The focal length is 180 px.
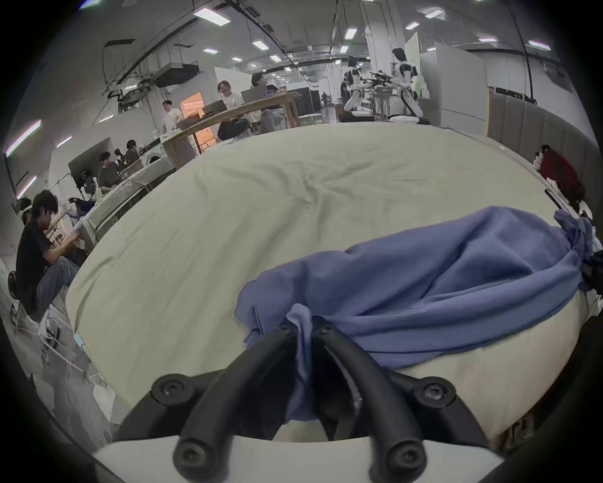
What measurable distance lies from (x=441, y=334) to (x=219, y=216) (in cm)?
30.6

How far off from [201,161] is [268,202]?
0.723m

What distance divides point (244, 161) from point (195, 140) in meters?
2.505

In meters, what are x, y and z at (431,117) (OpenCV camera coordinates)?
(2.297, -2.202, 2.106)

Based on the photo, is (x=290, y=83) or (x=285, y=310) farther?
(x=290, y=83)

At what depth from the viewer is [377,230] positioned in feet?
0.596

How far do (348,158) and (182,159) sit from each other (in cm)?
253.2

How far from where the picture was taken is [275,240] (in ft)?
0.647

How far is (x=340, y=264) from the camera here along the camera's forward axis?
4.93 inches

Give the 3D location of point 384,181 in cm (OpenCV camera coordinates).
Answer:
(13.1, -9.6, 25.6)

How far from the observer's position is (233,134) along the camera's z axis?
211.1 cm

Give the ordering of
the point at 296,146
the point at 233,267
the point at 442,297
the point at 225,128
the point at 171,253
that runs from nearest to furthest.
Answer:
the point at 442,297 → the point at 233,267 → the point at 171,253 → the point at 296,146 → the point at 225,128

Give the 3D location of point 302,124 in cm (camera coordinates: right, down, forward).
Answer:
(1.0, -156.3, 205.3)

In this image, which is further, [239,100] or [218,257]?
[239,100]

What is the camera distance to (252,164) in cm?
43.8

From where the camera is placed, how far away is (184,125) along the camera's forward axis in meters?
1.708

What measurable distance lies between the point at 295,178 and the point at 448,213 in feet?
0.826

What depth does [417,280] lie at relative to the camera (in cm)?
11.4

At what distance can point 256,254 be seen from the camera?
0.614 ft

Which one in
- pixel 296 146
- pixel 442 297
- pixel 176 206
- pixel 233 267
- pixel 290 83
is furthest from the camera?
pixel 290 83

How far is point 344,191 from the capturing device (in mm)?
250

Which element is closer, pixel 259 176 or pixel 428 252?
pixel 428 252

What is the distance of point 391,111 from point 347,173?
3810 mm
